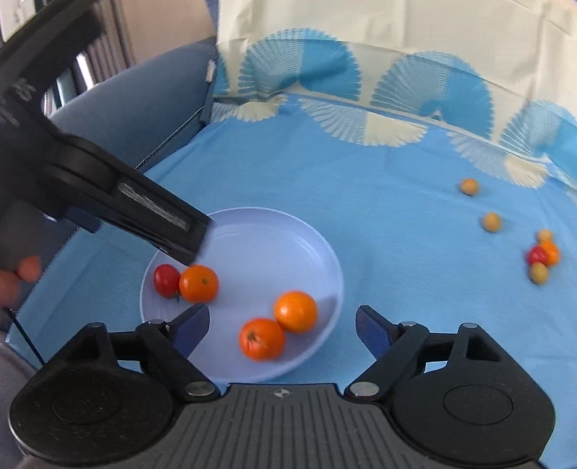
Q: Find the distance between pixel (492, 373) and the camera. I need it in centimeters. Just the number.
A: 5
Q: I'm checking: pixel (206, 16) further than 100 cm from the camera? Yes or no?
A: no
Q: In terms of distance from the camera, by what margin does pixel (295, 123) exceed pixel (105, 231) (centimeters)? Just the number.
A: 18
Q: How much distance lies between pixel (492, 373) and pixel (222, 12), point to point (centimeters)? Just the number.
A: 70
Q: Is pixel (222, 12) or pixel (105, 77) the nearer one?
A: pixel (222, 12)
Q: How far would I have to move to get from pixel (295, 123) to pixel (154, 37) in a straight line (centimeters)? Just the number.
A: 69
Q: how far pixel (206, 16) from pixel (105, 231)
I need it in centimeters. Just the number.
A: 71
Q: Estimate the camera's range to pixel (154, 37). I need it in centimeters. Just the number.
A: 69
